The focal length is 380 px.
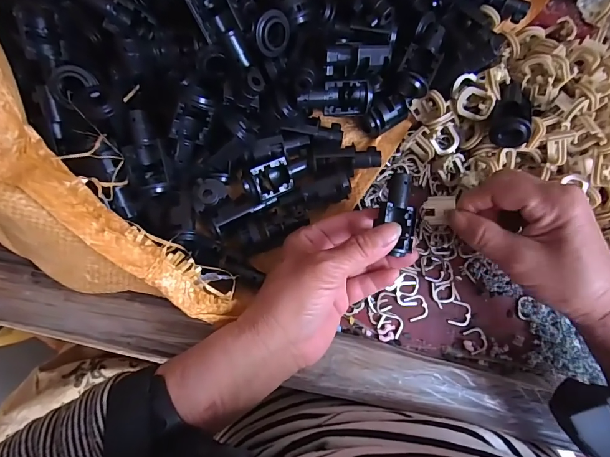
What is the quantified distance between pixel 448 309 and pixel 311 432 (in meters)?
0.138

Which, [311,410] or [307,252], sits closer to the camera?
[307,252]

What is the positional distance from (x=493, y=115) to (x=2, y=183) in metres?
0.304

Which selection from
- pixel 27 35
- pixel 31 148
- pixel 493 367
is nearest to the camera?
pixel 31 148

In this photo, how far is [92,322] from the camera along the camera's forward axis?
271mm

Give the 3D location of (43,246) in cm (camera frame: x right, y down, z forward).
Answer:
(-14.6, 1.0, 21.8)

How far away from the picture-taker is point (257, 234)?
266mm

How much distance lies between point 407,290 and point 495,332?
78 mm

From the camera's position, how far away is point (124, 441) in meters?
0.193

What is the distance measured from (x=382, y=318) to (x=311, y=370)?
6.7cm

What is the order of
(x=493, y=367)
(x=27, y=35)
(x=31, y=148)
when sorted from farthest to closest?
(x=493, y=367) > (x=27, y=35) > (x=31, y=148)

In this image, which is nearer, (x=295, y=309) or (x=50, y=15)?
(x=295, y=309)

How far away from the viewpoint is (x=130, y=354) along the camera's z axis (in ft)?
0.883

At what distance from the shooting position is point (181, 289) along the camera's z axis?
0.222m

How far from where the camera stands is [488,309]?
29.5cm

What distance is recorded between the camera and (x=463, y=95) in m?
0.276

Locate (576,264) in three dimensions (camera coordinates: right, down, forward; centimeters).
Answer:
(15.3, 2.0, 20.5)

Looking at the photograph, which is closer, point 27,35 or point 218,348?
point 218,348

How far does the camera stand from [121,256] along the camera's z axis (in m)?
0.212

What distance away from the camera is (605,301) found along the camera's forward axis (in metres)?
0.205

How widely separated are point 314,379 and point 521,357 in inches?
6.49

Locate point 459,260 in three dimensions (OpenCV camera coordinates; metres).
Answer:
(0.125, 0.026, 0.298)

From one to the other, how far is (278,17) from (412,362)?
25.5cm
